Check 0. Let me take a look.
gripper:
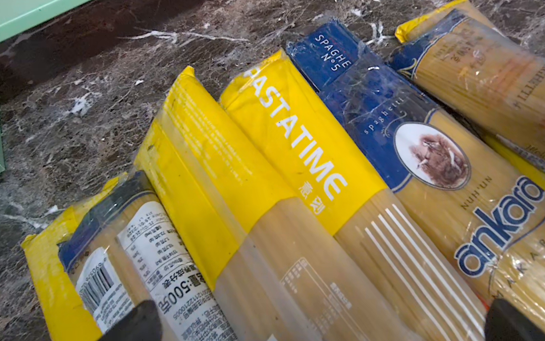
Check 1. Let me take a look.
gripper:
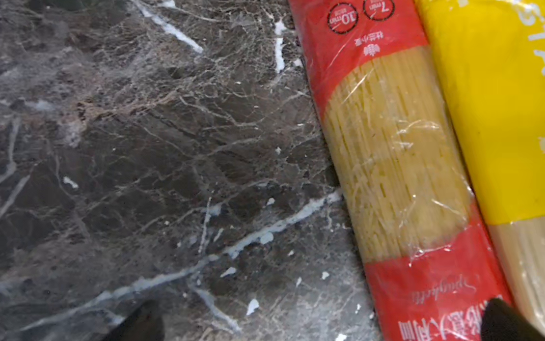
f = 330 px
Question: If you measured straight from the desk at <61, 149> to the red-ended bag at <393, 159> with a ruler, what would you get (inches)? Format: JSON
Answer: {"result_in": 7.8}

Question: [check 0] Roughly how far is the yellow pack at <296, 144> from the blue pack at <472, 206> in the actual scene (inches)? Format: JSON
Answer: {"result_in": 4.7}

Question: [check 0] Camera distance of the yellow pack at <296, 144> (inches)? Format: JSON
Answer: {"result_in": 9.1}

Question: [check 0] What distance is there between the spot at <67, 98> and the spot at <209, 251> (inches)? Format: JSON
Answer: {"result_in": 11.3}

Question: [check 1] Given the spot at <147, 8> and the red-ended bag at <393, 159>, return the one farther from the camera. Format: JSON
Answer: {"result": "spot at <147, 8>"}

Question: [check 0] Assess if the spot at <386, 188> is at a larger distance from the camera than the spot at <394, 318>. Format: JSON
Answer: {"result": true}

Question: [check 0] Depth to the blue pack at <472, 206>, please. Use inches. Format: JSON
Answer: {"result_in": 7.7}

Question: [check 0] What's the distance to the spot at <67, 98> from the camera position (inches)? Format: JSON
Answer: {"result_in": 15.7}

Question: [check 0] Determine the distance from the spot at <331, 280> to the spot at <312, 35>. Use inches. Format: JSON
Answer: {"result_in": 8.9}

